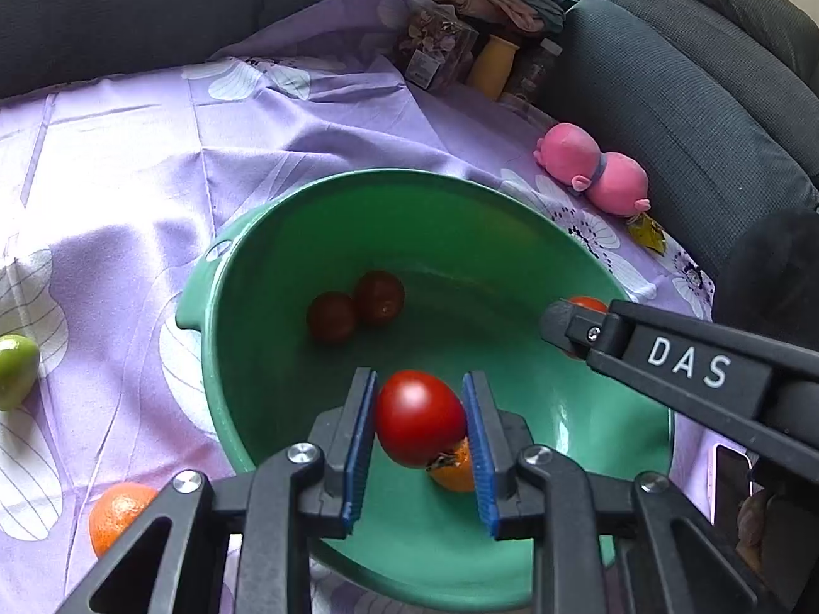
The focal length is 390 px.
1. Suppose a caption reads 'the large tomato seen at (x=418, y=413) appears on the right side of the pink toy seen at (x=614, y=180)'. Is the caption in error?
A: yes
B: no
A
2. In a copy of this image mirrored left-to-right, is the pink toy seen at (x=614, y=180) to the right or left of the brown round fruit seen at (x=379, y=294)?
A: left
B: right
A
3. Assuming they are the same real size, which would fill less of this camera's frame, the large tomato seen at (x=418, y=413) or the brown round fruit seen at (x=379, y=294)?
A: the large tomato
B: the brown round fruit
B
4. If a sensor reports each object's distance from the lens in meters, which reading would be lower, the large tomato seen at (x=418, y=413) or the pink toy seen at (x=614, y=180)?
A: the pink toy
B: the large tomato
B
